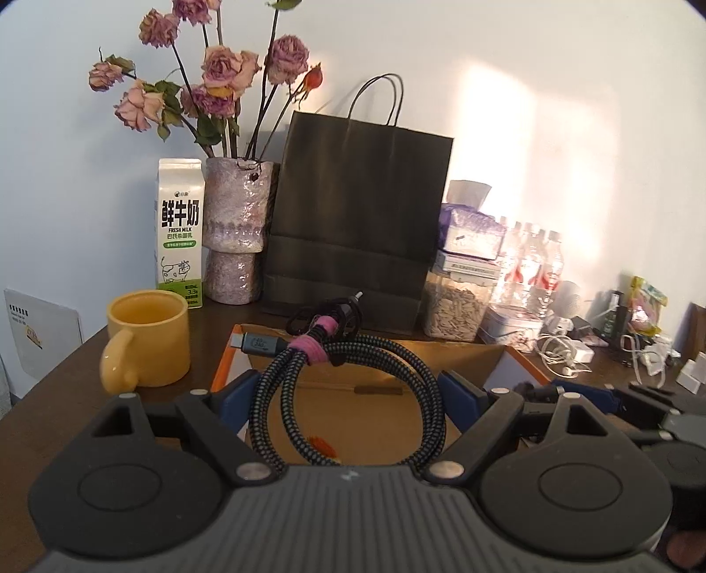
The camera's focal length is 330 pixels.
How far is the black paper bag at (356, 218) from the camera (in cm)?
50.9
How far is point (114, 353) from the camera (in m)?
0.239
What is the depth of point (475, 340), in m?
0.568
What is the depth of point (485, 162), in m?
0.563
